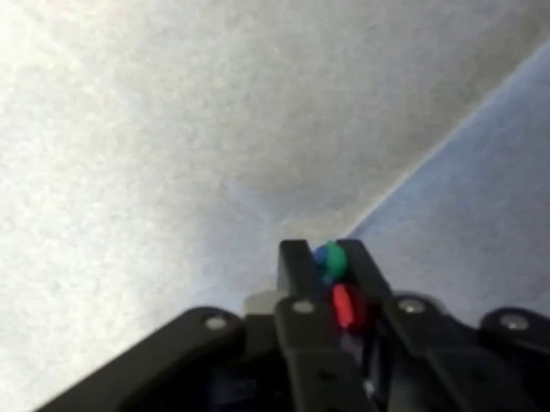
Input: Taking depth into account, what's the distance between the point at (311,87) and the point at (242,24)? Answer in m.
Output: 0.025 m
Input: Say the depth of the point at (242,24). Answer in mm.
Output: 162 mm
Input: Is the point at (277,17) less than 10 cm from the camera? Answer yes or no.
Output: no
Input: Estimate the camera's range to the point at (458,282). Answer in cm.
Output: 19.2 cm
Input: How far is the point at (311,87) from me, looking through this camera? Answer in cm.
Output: 16.9 cm
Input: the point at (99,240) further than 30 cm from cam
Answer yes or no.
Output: no
